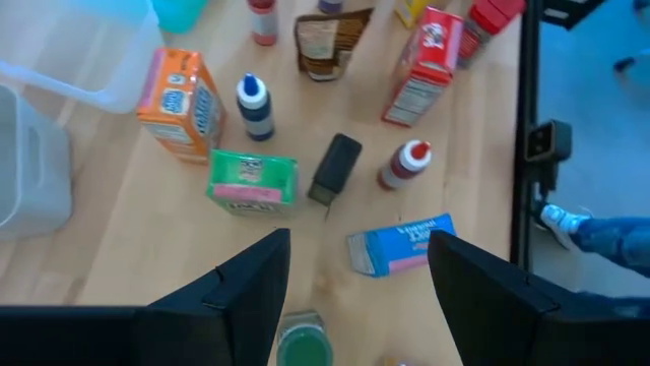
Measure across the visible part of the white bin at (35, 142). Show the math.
Physical span ≈ 12.2 cm
Opposite edges: (36, 111), (36, 234)
Span in pixels = 234 − 111 = 123 px
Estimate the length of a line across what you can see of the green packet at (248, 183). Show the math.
Physical span ≈ 7.0 cm
Opposite edges: (209, 179), (296, 189)
Span in pixels = √((296 − 209)² + (189 − 179)²) = 88 px
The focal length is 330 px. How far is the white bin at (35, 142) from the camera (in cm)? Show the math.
Distance = focal length × physical span ÷ span in pixels = 330 × 12.2 ÷ 123 = 32.7 cm
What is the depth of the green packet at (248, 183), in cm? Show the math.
Distance = focal length × physical span ÷ span in pixels = 330 × 7.0 ÷ 88 = 26.2 cm
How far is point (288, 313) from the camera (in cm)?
36.0
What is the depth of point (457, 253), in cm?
8.5
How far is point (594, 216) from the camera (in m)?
1.338
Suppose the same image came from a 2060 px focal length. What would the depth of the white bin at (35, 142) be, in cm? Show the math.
Distance = focal length × physical span ÷ span in pixels = 2060 × 12.2 ÷ 123 = 204.3 cm
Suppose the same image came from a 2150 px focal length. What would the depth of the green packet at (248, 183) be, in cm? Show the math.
Distance = focal length × physical span ÷ span in pixels = 2150 × 7.0 ÷ 88 = 171.0 cm
